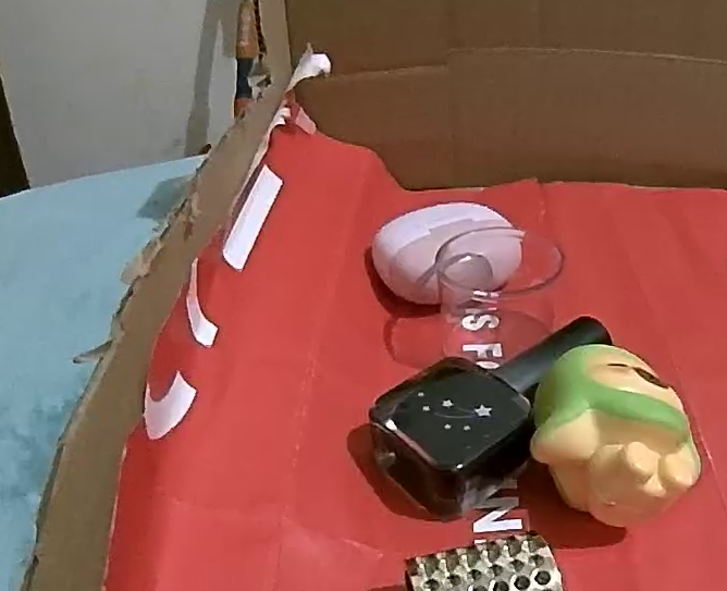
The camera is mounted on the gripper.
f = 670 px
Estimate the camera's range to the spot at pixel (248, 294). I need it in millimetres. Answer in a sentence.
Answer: From the viewpoint of this photo, the spot at pixel (248, 294) is 214 mm away.
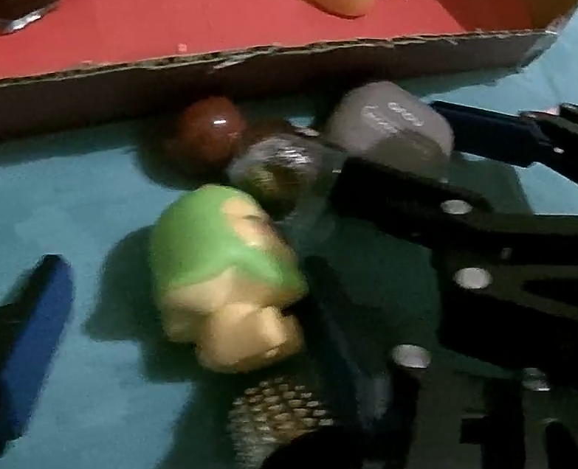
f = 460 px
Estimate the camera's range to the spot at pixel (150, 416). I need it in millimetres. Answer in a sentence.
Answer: From the viewpoint of this photo, the spot at pixel (150, 416) is 112 mm away.
